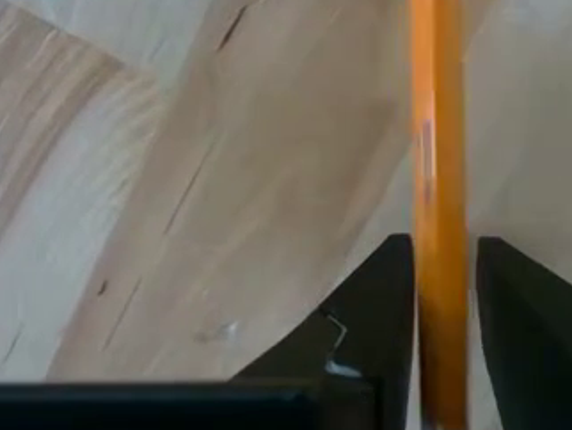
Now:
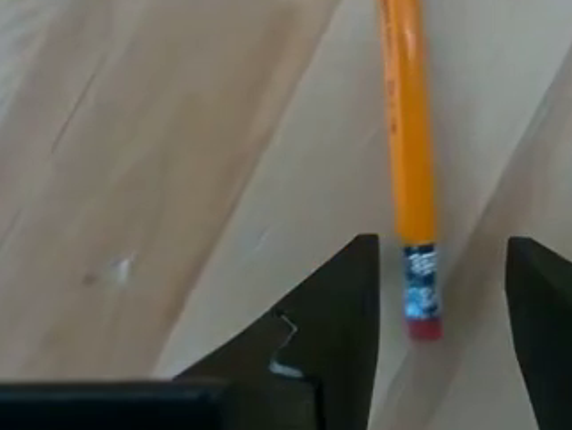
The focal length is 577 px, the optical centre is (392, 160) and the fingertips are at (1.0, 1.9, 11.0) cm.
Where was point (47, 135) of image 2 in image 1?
[163, 214]
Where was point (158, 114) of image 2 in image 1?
[261, 200]
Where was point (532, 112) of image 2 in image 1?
out of view
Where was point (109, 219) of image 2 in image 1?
[218, 288]
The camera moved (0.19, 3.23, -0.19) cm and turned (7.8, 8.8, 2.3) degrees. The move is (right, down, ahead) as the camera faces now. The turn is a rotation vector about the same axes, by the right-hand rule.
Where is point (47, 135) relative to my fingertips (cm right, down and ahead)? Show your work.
Same point in image 1: (163, 214)
Lens distortion: small
With the camera's turn undone = (163, 214) rotated by (-7.8, -8.8, -2.3) degrees = (50, 315)
Parallax in y = 315 - 135 = 180 px
Pixels from centre = 315 - 160 = 155 px
Depth = (focal length * move down - pixels from centre * move ahead) / parallax = (577 * 3.23 - 155 * (-0.19)) / 180 = (1863.71 - (-29.45)) / 180 = 1893.16 / 180 = 10.5 cm
Right of the camera = (x - centre x) * depth / focal length = (47 - 392) * 10.5 / 577 = -6.3 cm
Down from the camera = (y - centre y) * depth / focal length = (135 - 160) * 10.5 / 577 = -0.5 cm
From the fingertips = (right, down, depth) - fingertips = (-6.3, -0.5, 10.5) - (1.0, 1.9, 11.0) = (-7.3, -2.4, -0.5) cm
Between the fingers? no
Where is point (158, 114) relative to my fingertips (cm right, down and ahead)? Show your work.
Same point in image 1: (261, 200)
Lens distortion: small
With the camera's turn undone = (261, 200) rotated by (-7.8, -8.8, -2.3) degrees = (163, 292)
Parallax in y = 292 - 114 = 178 px
Pixels from centre = 292 - 160 = 132 px
Depth = (focal length * move down - pixels from centre * move ahead) / parallax = (577 * 3.23 - 132 * (-0.19)) / 178 = (1863.71 - (-25.08)) / 178 = 1888.79 / 178 = 10.6 cm
Right of the camera = (x - centre x) * depth / focal length = (158 - 392) * 10.6 / 577 = -4.3 cm
Down from the camera = (y - centre y) * depth / focal length = (114 - 160) * 10.6 / 577 = -0.8 cm
From the fingertips = (right, down, depth) - fingertips = (-4.3, -0.8, 10.6) - (1.0, 1.9, 11.0) = (-5.3, -2.7, -0.4) cm
Between the fingers? no
